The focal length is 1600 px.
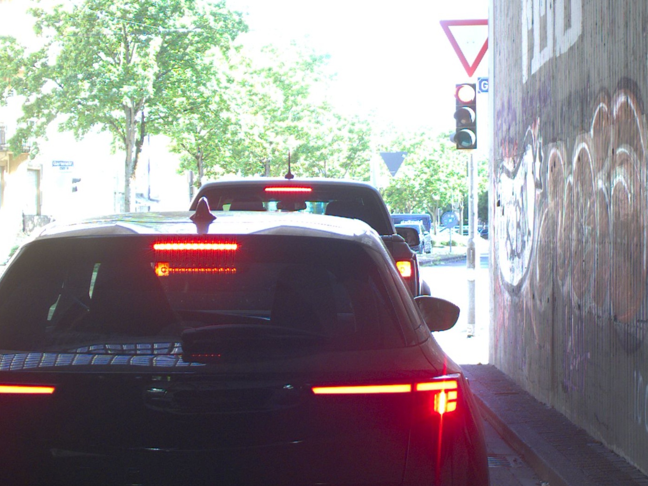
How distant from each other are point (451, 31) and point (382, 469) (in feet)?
50.5

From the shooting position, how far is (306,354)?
14.6 ft

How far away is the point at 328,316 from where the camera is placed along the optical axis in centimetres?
458

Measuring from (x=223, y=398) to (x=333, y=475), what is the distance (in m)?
0.36

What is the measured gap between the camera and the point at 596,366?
35.2 feet

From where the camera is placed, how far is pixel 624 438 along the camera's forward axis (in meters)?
9.69

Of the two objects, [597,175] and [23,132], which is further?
[23,132]

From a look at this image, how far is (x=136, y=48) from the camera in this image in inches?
2284

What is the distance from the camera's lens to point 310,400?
172 inches

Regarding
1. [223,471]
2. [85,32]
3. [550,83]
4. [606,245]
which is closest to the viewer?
[223,471]

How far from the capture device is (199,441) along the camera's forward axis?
4291mm

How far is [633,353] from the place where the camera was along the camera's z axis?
9421mm

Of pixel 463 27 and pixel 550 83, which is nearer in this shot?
pixel 550 83

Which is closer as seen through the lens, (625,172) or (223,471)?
(223,471)

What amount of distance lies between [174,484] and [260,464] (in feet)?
0.78

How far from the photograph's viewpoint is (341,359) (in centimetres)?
450

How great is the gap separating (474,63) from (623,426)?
1014cm

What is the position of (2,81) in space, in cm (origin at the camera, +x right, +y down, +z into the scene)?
(-1249, -623, 6209)

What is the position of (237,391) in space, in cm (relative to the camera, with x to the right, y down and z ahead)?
(-23, 39, 422)

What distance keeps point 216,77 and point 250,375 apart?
171 feet

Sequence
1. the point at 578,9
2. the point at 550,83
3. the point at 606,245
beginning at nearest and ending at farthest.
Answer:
the point at 606,245 → the point at 578,9 → the point at 550,83

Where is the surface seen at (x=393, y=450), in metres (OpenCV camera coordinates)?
(0.19, 0.56, 4.33)

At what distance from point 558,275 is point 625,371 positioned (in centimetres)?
269
